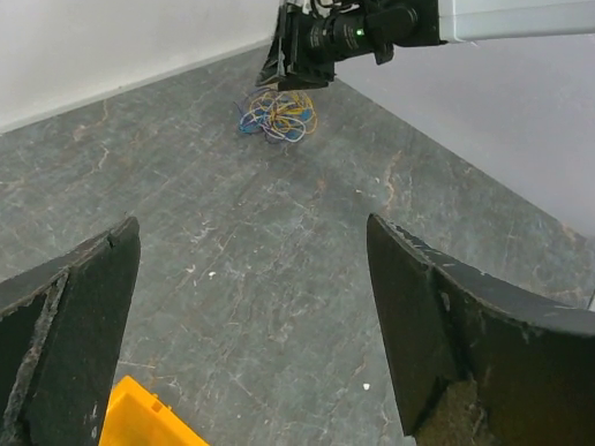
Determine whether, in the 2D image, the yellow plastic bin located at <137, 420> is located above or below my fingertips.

below

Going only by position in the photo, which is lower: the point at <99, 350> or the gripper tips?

the point at <99, 350>

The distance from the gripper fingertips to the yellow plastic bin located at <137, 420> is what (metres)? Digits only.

0.278

